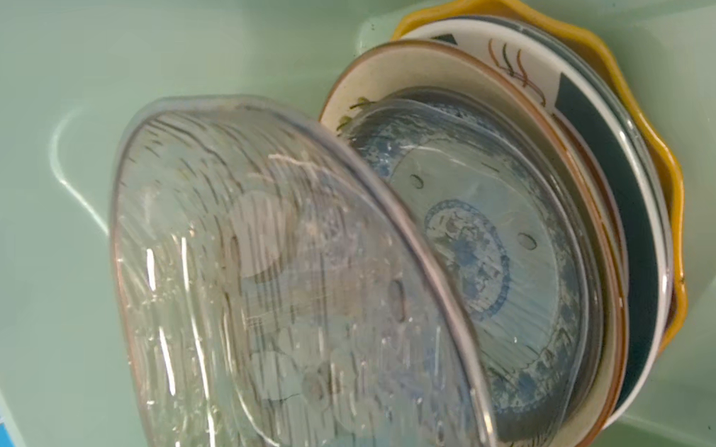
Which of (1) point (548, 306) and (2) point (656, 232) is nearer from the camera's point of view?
(2) point (656, 232)

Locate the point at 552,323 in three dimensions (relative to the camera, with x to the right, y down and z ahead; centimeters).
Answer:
(7.4, 3.5, 16.7)

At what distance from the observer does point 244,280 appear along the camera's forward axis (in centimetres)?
13.9

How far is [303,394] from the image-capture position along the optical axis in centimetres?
12.9

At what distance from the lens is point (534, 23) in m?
0.17

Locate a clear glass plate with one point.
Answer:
[282,342]

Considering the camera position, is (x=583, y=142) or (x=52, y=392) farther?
(x=52, y=392)

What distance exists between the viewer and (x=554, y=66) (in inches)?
5.74

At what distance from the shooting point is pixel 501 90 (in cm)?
15.6

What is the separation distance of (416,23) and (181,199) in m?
0.12

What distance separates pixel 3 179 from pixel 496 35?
0.650 ft

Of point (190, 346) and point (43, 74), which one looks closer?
point (190, 346)

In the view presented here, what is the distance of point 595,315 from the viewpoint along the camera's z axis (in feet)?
0.48

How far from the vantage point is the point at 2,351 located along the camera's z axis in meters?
0.23

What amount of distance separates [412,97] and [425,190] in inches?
1.49

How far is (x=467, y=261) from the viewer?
199mm

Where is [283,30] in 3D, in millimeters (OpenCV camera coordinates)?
(-33, -91, 260)

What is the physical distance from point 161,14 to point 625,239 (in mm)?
206
